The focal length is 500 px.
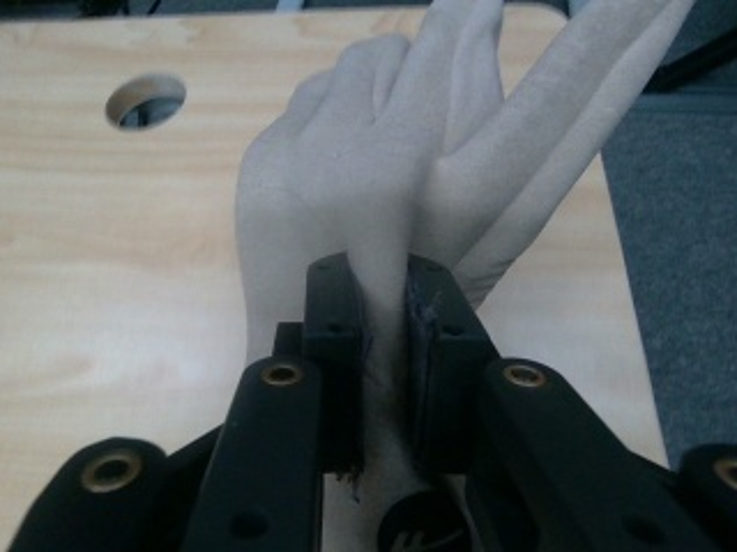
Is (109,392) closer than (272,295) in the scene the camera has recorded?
No

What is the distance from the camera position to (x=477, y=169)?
0.131 m

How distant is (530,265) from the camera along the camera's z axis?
225 millimetres

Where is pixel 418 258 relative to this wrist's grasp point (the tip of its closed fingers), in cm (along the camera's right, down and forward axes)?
(1.2, -1.0, 0.4)

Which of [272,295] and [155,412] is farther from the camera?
[155,412]

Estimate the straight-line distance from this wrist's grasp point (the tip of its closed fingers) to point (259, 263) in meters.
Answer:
0.058

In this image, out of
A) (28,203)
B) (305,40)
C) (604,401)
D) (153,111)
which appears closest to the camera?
(604,401)

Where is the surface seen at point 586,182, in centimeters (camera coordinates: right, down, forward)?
(10.3, -4.4, 24.7)

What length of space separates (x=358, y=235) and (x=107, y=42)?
30.5 centimetres

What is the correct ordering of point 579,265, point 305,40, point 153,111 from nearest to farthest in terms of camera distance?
point 579,265, point 153,111, point 305,40

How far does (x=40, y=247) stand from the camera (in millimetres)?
238

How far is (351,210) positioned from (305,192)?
2.4 cm

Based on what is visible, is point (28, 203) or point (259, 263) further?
point (28, 203)

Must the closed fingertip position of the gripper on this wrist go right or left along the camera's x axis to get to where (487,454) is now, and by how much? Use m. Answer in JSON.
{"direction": "right", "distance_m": 0.019}

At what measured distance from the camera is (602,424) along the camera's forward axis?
0.064 meters

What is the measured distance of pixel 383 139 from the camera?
139 mm

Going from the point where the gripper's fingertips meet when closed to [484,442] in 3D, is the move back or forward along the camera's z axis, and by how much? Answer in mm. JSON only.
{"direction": "back", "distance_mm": 37}

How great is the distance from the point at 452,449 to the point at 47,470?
0.584 ft

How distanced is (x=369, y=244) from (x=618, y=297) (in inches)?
5.61

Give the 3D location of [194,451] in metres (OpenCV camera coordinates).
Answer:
(-0.024, 0.024, 0.066)

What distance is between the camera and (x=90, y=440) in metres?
0.189

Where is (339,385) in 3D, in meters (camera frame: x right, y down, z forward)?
(-0.005, 0.017, 0.078)

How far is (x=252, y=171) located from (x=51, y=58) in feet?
0.850

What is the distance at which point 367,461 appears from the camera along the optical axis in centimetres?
8.7

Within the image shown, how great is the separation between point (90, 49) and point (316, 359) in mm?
346

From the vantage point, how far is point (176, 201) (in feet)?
0.820

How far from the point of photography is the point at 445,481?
86 millimetres
